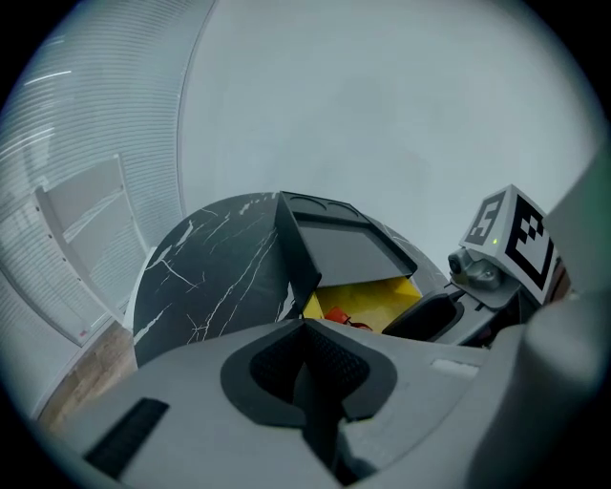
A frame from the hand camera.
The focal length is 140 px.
the spot at (213, 253) to the spot at (396, 289) straight line (meters) ... 0.342
sensor-to-spot at (326, 131) distance (meters) ... 0.589
the spot at (218, 143) behind the spot at (372, 303) (depth) (meters) ... 0.493
